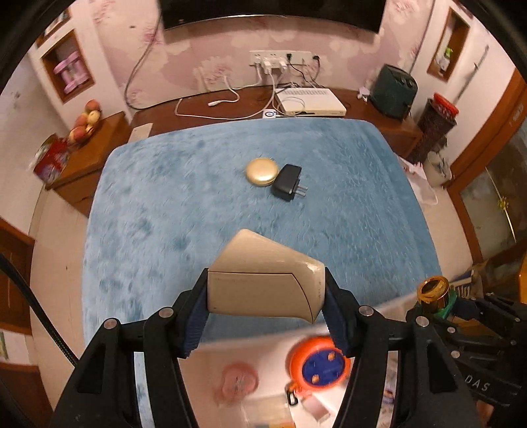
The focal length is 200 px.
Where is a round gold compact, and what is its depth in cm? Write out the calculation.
Position in the image: (263, 171)
Endpoints: (245, 172), (278, 172)
Span in pixels = 278 - 245 = 33 px
Actual span ≈ 5.4 cm
Distance from the camera = focal length · actual span / span in pixels = 200 · 5.4 / 33 = 32.7 cm
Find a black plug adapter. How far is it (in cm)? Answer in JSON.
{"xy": [287, 186], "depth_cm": 30.0}
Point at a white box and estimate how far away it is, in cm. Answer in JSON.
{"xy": [310, 105], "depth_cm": 82.3}
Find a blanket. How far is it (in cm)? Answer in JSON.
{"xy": [198, 184], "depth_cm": 32.5}
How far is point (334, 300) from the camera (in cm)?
8.3
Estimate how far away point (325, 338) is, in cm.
20.5
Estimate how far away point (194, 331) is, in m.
0.074
